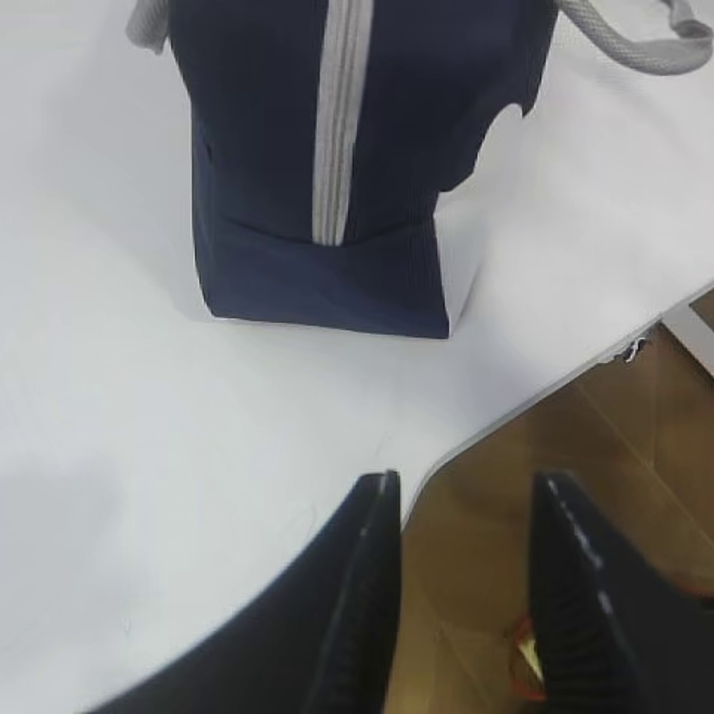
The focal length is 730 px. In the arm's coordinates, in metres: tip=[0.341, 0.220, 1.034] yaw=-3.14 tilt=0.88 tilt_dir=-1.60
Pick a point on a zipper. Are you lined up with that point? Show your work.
Zipper: at (345, 43)
Going straight down, the gripper lands at: (436, 669)
Gap right in the image ~ -0.039 m
Gap up in the image ~ 0.175 m
Image right, in the arm's axes = (cos(yaw), sin(yaw)) = (cos(-3.14), sin(-3.14)) = (-1.000, -0.002)
Image up, in the arm's axes = (-sin(yaw), cos(yaw)) = (0.002, -1.000)
Move = gap right * image right + gap up * image up = -0.039 * (-1.000, -0.002) + 0.175 * (0.002, -1.000) = (0.039, -0.175) m
Goal = tip + move = (0.341, 0.220) + (0.039, -0.175) = (0.380, 0.045) m
Distance to move = sqrt(0.039**2 + (-0.175)**2) = 0.179 m
Lined up (within 0.02 m)? 0.179 >= 0.02, so no
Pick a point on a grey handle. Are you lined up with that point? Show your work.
Grey handle: at (680, 55)
Going straight down, the gripper lands at: (436, 669)
Gap right in the image ~ 0.100 m
Gap up in the image ~ 0.239 m
Image right, in the arm's axes = (cos(yaw), sin(yaw)) = (cos(-3.14), sin(-3.14)) = (-1.000, -0.002)
Image up, in the arm's axes = (-sin(yaw), cos(yaw)) = (0.002, -1.000)
Move = gap right * image right + gap up * image up = 0.100 * (-1.000, -0.002) + 0.239 * (0.002, -1.000) = (-0.100, -0.239) m
Goal = tip + move = (0.341, 0.220) + (-0.100, -0.239) = (0.241, -0.019) m
Distance to move = sqrt((-0.100)**2 + (-0.239)**2) = 0.259 m
Lined up (within 0.02 m)? 0.259 >= 0.02, so no
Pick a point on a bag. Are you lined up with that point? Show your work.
Bag: at (342, 112)
Going straight down, the gripper lands at: (436, 669)
Gap right in the image ~ -0.041 m
Gap up in the image ~ 0.167 m
Image right, in the arm's axes = (cos(yaw), sin(yaw)) = (cos(-3.14), sin(-3.14)) = (-1.000, -0.002)
Image up, in the arm's axes = (-sin(yaw), cos(yaw)) = (0.002, -1.000)
Move = gap right * image right + gap up * image up = -0.041 * (-1.000, -0.002) + 0.167 * (0.002, -1.000) = (0.041, -0.167) m
Goal = tip + move = (0.341, 0.220) + (0.041, -0.167) = (0.382, 0.053) m
Distance to move = sqrt(0.041**2 + (-0.167)**2) = 0.172 m
Lined up (within 0.02 m)? 0.172 >= 0.02, so no
